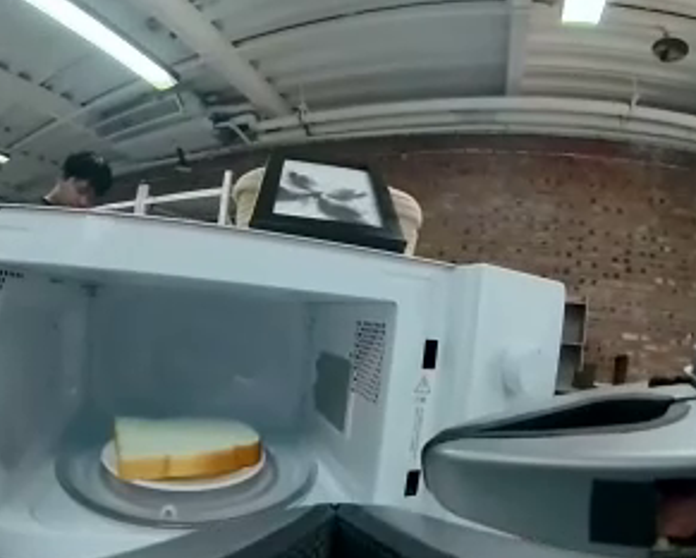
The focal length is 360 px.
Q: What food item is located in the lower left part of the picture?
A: A slice of bread
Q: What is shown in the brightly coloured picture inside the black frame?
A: The picture in the black frame is not brightly coloured; it is a black-and-white image that resembles a flower or leaves.
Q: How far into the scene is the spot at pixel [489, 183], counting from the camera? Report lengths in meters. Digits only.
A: 2.68
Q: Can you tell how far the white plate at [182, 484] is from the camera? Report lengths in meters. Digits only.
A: 0.23
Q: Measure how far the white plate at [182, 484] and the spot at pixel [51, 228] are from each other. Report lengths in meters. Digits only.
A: 0.20
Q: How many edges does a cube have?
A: Twelve edges
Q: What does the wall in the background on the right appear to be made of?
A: The wall appears to be made of brick.
